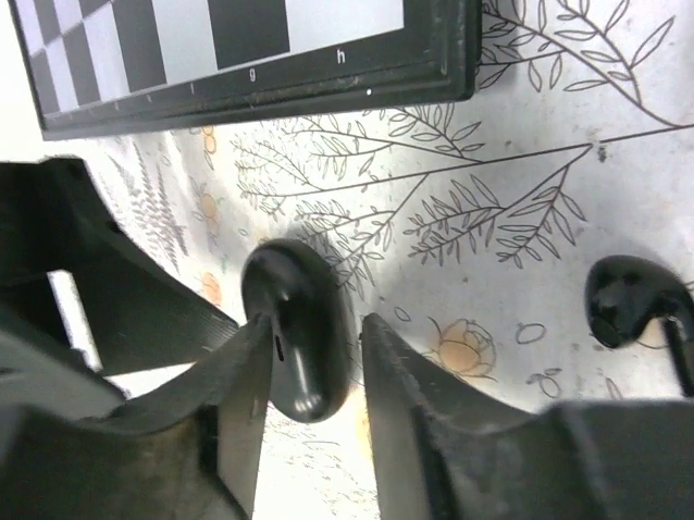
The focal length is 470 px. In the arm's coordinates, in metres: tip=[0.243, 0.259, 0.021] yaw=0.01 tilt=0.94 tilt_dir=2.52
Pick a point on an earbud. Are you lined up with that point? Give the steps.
Earbud: pixel (635, 293)
Going straight down, the gripper lands at: (316, 324)
Error right in the picture ≈ 0.080 m
Error up in the picture ≈ 0.036 m
Picture right, in the arm's axes = (cos(yaw), sin(yaw)) = (cos(0.01), sin(0.01)) = (1.000, 0.010)
Picture up, in the arm's axes = (-sin(yaw), cos(yaw)) = (-0.010, 1.000)
Move = error right · picture right + error up · picture up = 0.080 · (1.000, 0.010) + 0.036 · (-0.010, 1.000) = (0.080, 0.037) m
Target = tip + move = (0.243, 0.259) + (0.080, 0.037) = (0.323, 0.296) m
Distance to move = √(0.080² + 0.037²) = 0.088 m
Lined up (within 0.02 m)? 0.088 ≥ 0.02, so no
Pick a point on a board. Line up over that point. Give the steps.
Board: pixel (143, 64)
Going straight down, the gripper lands at: (316, 324)
Error right in the picture ≈ -0.093 m
Error up in the picture ≈ 0.079 m
Picture right, in the arm's axes = (cos(yaw), sin(yaw)) = (cos(0.01), sin(0.01)) = (1.000, 0.010)
Picture up, in the arm's axes = (-sin(yaw), cos(yaw)) = (-0.010, 1.000)
Move = error right · picture right + error up · picture up = -0.093 · (1.000, 0.010) + 0.079 · (-0.010, 1.000) = (-0.094, 0.078) m
Target = tip + move = (0.243, 0.259) + (-0.094, 0.078) = (0.149, 0.337) m
Distance to move = √((-0.094)² + 0.078²) = 0.122 m
Lined up already (within 0.02 m)? 0.122 ≥ 0.02, so no
